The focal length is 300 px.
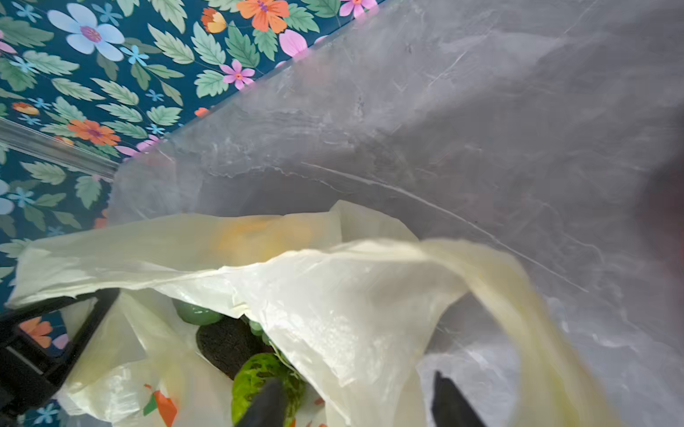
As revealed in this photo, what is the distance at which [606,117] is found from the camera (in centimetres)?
25.1

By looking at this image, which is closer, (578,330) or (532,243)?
(578,330)

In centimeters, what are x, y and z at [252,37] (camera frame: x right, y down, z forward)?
(-13.8, -25.2, 47.3)

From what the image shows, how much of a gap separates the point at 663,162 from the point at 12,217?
99.6 cm

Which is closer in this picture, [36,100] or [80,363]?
[80,363]

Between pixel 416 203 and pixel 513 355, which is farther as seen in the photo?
pixel 416 203

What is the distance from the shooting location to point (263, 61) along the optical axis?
0.512 meters

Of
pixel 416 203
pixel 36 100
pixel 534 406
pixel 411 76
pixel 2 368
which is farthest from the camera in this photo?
pixel 36 100

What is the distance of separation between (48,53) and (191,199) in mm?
288

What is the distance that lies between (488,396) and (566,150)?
0.686ft

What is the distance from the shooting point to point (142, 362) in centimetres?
25.5

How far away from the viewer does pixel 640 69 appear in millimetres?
249

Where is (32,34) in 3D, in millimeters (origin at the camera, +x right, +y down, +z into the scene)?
(-458, -245, 463)

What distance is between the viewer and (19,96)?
563 millimetres

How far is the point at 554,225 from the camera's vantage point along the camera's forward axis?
249 mm

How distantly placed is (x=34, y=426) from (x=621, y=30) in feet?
3.454

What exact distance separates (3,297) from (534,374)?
0.875m

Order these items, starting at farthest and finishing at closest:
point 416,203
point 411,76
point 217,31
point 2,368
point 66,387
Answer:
point 217,31, point 411,76, point 416,203, point 66,387, point 2,368

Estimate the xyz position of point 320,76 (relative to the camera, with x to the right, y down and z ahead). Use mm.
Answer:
(-31, -190, 454)

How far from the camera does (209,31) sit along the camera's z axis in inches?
18.20

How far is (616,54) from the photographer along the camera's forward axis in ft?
0.856

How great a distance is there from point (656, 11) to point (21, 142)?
1010mm

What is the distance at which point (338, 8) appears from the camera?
43.7 cm
